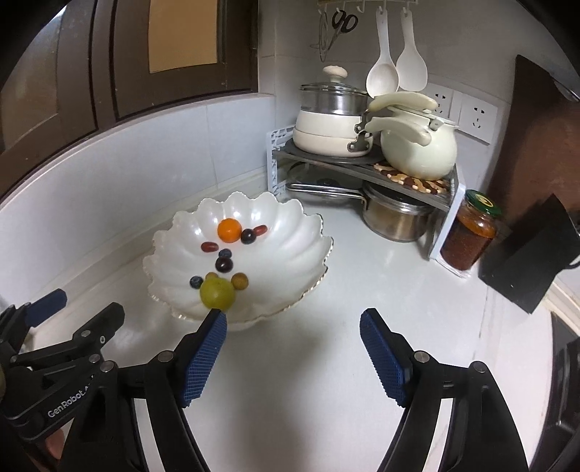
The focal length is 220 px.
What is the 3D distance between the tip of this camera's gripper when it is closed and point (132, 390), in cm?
9.8

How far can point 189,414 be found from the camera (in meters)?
0.184

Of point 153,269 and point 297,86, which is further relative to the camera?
point 297,86

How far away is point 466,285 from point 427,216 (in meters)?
0.158

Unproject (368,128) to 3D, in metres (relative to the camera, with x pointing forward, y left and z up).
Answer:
(0.334, -0.132, 0.210)

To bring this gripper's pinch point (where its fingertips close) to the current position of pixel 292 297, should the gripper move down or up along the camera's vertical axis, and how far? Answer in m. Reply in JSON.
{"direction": "down", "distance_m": 0.027}

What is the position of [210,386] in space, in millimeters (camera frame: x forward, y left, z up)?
(216, 99, -163)

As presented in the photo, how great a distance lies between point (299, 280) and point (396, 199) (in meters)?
0.222

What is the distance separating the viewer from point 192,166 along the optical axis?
1.312ft

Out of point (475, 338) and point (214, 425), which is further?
point (475, 338)

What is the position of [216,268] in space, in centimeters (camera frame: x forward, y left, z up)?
(33.4, 12.1, -3.1)

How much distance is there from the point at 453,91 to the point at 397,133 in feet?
0.773

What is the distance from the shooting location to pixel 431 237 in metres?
0.437

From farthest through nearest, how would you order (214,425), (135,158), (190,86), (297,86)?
(297,86), (190,86), (135,158), (214,425)

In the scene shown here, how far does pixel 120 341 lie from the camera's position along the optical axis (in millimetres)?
240

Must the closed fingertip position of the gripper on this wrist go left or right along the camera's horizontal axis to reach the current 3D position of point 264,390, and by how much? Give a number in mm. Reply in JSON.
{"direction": "left", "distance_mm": 35}

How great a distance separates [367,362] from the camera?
0.801ft

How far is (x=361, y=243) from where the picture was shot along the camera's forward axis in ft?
1.368

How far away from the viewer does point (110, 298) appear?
0.293 metres

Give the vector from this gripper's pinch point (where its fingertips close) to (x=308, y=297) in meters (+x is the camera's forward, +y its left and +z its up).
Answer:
(0.193, -0.021, -0.034)

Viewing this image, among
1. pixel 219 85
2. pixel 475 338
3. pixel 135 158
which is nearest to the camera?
pixel 475 338

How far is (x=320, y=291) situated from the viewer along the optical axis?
0.330 m

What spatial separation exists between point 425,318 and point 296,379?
21.0cm

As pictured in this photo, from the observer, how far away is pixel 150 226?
37.9 centimetres

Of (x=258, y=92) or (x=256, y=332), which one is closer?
(x=256, y=332)

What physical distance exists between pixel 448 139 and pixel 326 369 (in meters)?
0.407

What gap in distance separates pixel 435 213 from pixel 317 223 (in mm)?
300
